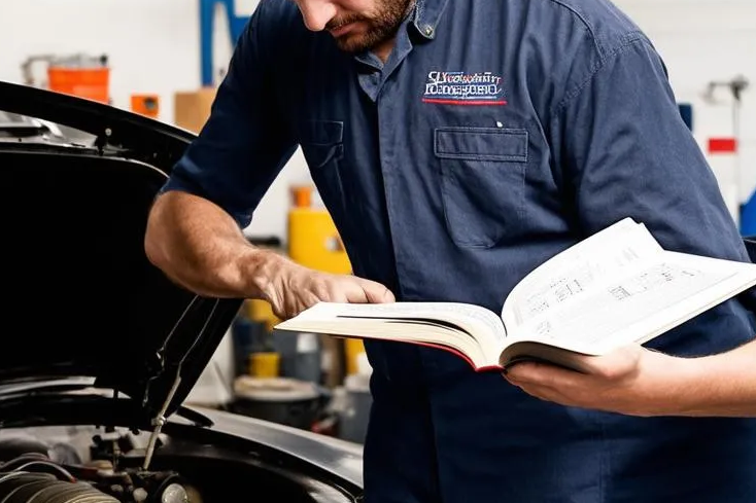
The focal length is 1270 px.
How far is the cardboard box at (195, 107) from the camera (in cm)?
665.6
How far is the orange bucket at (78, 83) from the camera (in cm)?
589.5
